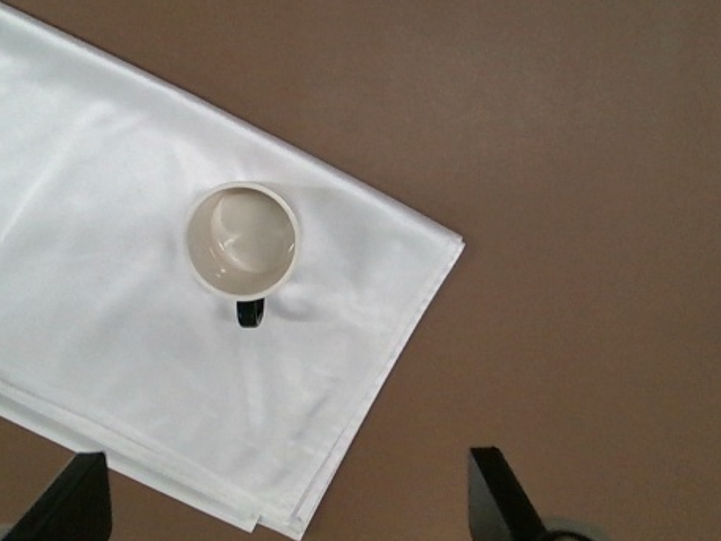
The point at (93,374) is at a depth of 23.1 inches.
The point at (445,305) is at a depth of 22.8 inches.
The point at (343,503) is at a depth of 24.3 inches.
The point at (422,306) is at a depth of 22.7 inches.
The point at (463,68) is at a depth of 21.2 inches.
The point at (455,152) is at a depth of 21.7 inches.
